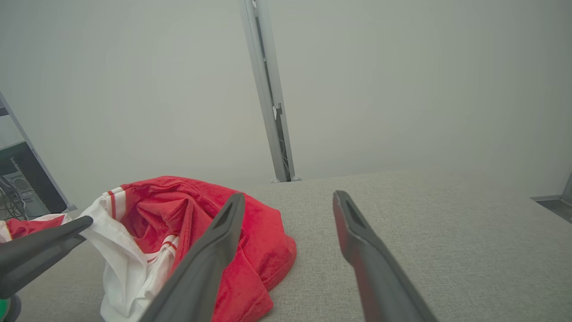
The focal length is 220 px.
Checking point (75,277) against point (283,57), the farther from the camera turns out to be point (283,57).
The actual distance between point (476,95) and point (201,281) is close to 0.797 metres.
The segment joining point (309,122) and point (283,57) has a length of 0.203 metres.
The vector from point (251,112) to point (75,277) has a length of 0.539 metres.
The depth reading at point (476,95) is 0.597 metres.
